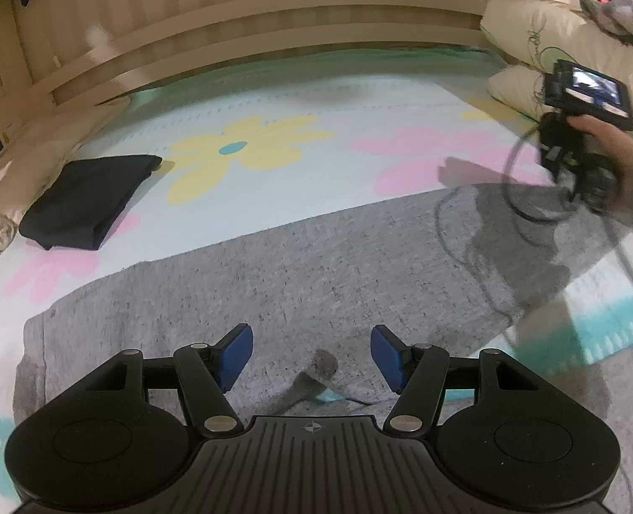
point column 456, row 88 z-depth: 24.8 in
true distance point column 301, row 165 to point column 456, row 88: 20.4 in
point column 301, row 165 depth: 15.6 in
viewer distance to point column 409, row 421: 2.4 in
